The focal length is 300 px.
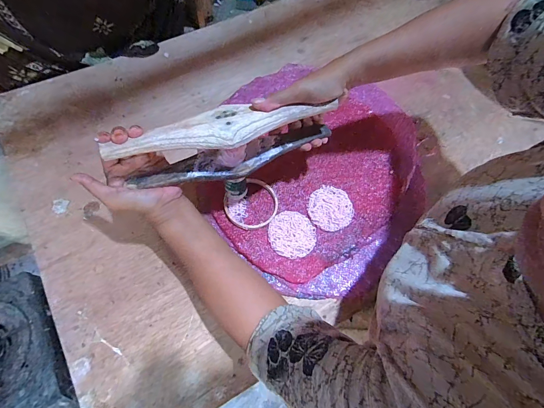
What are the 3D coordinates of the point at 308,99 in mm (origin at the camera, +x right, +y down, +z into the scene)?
(45, -131, 376)

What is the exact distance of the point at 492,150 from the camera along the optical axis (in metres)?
0.582

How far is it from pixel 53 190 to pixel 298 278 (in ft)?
1.398

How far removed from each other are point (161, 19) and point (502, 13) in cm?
64.3

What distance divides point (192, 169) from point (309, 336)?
25.3 cm

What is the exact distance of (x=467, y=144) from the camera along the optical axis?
584mm

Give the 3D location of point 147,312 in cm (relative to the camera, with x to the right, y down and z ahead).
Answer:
(-18.1, 15.9, 43.8)

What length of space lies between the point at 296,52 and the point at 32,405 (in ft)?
3.344

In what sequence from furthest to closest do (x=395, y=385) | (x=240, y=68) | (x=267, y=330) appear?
1. (x=240, y=68)
2. (x=267, y=330)
3. (x=395, y=385)

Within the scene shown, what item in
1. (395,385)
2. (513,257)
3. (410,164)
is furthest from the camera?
(410,164)

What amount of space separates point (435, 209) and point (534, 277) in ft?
0.537

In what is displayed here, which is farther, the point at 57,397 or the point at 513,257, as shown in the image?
the point at 57,397

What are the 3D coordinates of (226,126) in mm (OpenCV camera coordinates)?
(-54, -92, 356)

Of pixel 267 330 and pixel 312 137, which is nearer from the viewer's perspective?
pixel 267 330

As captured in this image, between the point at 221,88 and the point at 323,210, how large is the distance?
0.322 metres

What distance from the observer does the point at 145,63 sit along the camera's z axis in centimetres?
60.9

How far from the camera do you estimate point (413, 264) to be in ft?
1.112

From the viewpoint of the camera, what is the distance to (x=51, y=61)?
1.881ft

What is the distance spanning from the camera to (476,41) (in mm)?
361

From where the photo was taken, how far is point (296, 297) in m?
0.459

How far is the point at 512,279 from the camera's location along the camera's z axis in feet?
0.717

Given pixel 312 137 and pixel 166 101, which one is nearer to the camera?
pixel 312 137

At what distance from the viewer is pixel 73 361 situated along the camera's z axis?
1.337ft
